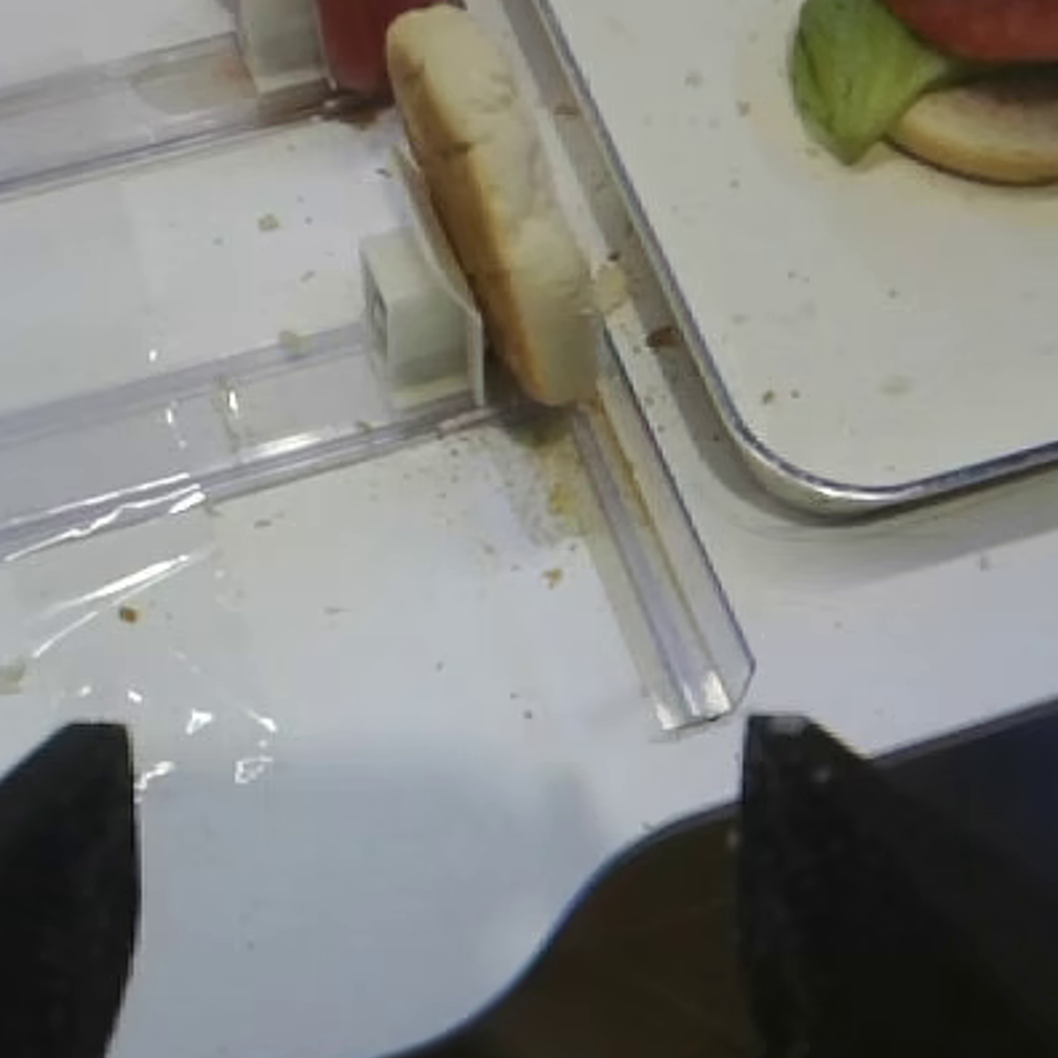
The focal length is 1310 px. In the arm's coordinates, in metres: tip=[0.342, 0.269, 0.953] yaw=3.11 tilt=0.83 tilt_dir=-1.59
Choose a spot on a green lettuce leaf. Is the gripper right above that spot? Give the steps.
Green lettuce leaf: at (861, 62)
Going straight down, the gripper lands at: (441, 988)
Error right in the image ≈ 0.107 m
Error up in the image ≈ 0.212 m
Image right, in the arm's axes = (cos(yaw), sin(yaw)) = (cos(3.11), sin(3.11)) = (-1.000, 0.032)
Image up, in the arm's axes = (-sin(yaw), cos(yaw)) = (-0.032, -1.000)
Move = error right * image right + error up * image up = 0.107 * (-1.000, 0.032) + 0.212 * (-0.032, -1.000) = (-0.114, -0.209) m
Target = tip + move = (0.342, 0.269) + (-0.114, -0.209) = (0.228, 0.060) m
Distance to move = sqrt((-0.114)^2 + (-0.209)^2) = 0.238 m
Lined up (within 0.02 m)? 0.238 >= 0.02, so no
